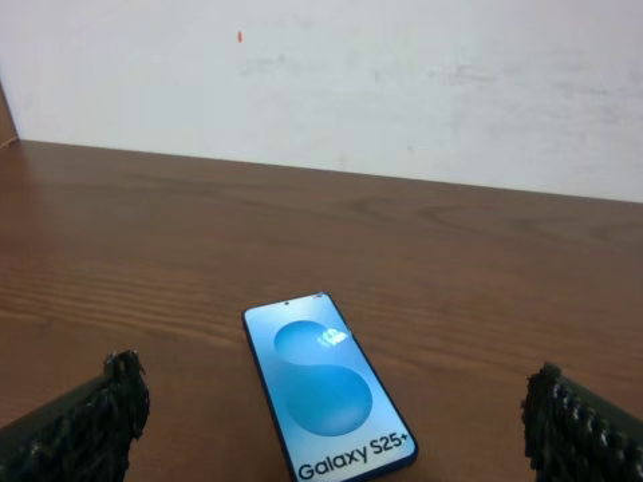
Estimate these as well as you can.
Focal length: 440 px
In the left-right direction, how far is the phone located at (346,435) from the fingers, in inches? Estimate: 0.3 inches right.
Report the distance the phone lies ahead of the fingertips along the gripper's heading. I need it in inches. I'd say 4.3 inches.
